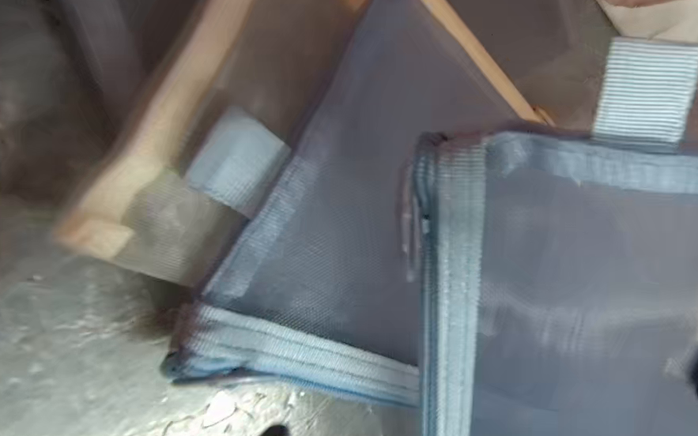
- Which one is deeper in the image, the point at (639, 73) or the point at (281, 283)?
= point at (281, 283)
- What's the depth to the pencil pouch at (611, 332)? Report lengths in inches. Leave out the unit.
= 5.2
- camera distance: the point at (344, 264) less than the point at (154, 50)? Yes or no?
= No
